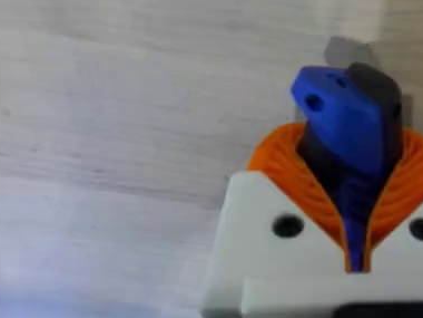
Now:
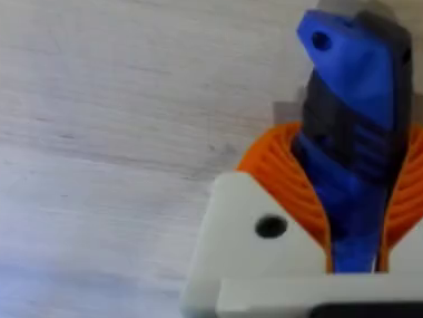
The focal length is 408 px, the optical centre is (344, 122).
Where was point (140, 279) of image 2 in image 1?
[160, 308]
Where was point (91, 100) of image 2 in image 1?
[121, 138]
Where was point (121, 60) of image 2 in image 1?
[148, 101]
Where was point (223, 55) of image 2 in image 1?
[235, 93]
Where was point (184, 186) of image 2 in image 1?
[201, 215]
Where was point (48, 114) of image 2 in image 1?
[83, 151]
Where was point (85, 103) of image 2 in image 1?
[115, 140]
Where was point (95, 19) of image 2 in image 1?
[127, 66]
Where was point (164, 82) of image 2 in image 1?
[184, 118]
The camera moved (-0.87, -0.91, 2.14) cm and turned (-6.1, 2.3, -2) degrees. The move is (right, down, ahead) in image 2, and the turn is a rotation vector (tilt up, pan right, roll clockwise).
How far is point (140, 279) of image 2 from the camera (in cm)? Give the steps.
In image 1: (160, 308)
Lens distortion: small
Corrected for the turn = (160, 308) rotated by (6.1, -2.3, 2) degrees = (142, 254)
Shift in y = 254 - 279 = -25 px
Pixels from centre = 254 - 122 = 132 px
Depth = (focal length × move down - pixels from centre × move ahead) / shift = (408 × (-0.91) - 132 × 2.14) / (-25) = (-371.28 - 282.48) / (-25) = -653.76 / (-25) = 26.2 cm
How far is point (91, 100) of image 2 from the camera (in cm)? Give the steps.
In image 1: (121, 138)
Lens distortion: small
Corrected for the turn = (121, 138) rotated by (6.1, -2.3, 2) degrees = (99, 86)
Shift in y = 86 - 100 = -14 px
Pixels from centre = 86 - 122 = -36 px
Depth = (focal length × move down - pixels from centre × move ahead) / shift = (408 × (-0.91) - (-36) × 2.14) / (-14) = (-371.28 - (-77.04)) / (-14) = -294.24 / (-14) = 21.0 cm
